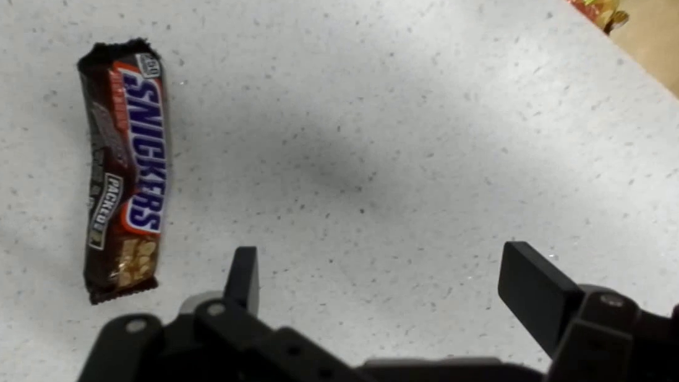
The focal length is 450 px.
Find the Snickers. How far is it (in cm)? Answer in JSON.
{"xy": [127, 173], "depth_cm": 21.0}
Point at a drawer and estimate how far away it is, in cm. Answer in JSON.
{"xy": [658, 45], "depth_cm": 33.3}
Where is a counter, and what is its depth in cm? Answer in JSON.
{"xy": [328, 148], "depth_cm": 21.9}
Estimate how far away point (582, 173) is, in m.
0.215
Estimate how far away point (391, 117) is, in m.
0.212
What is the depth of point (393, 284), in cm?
24.1
